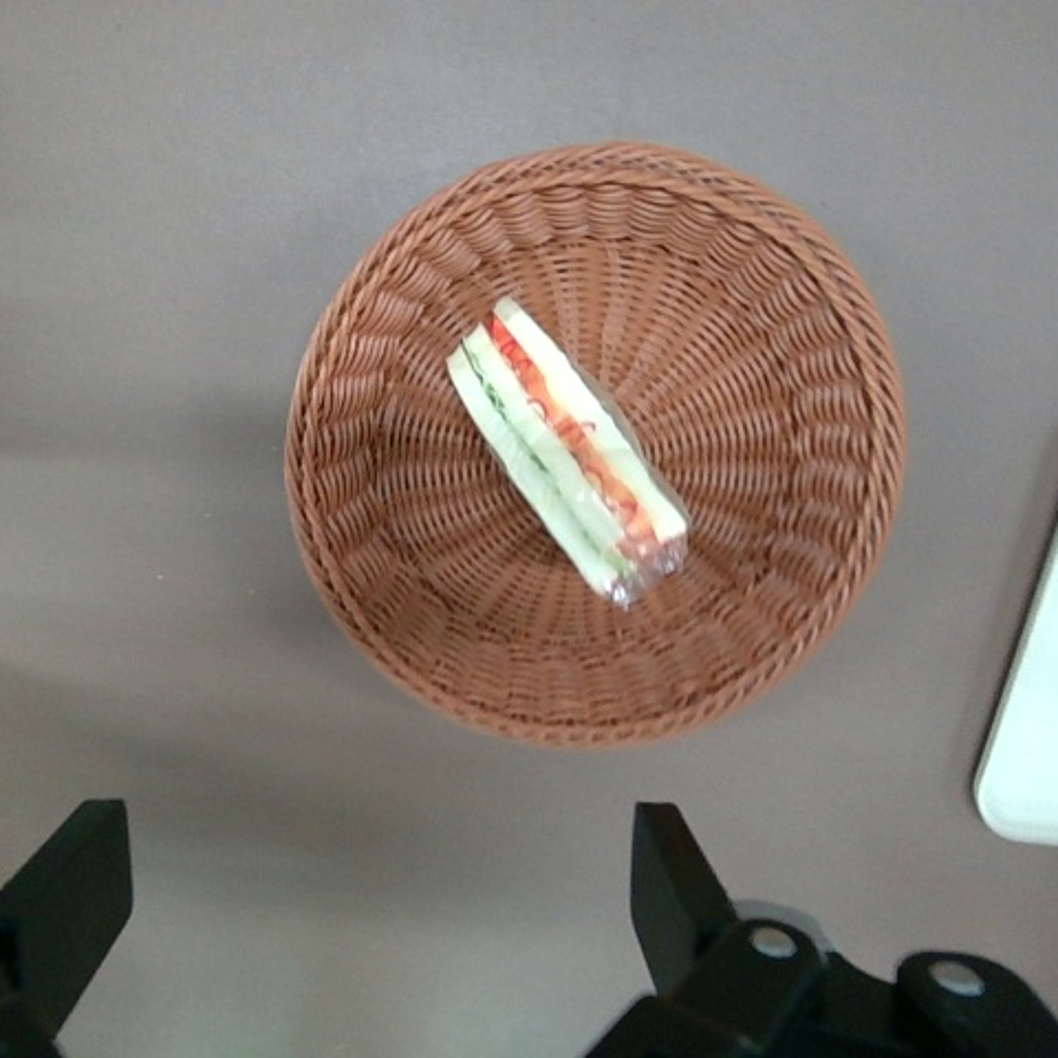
[request] How far off is the reddish-brown wicker basket at (380, 530) from the sandwich at (567, 450) in inches? A rough figure will do. Number only.
[reply] 5
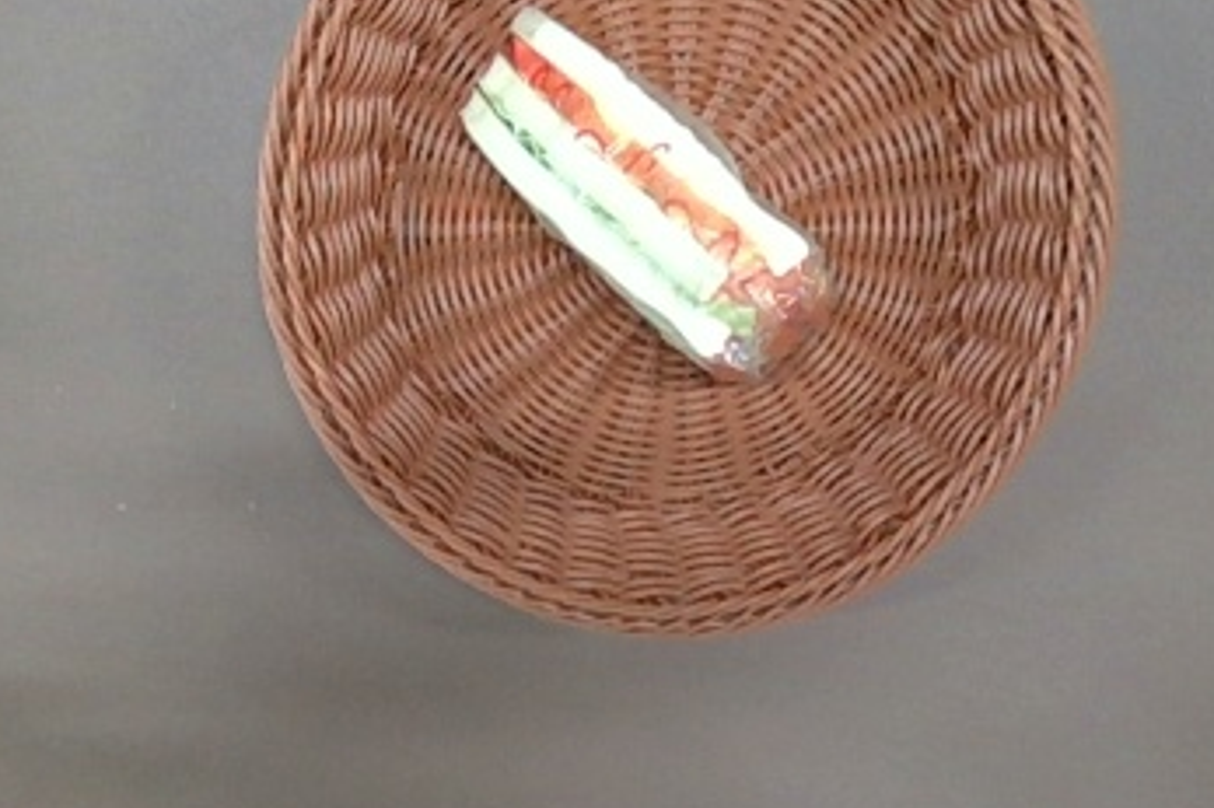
[request] How far off is the sandwich at (641, 190) from the reddish-brown wicker basket at (942, 404) in inches? A rough figure will do. Number only.
[reply] 6
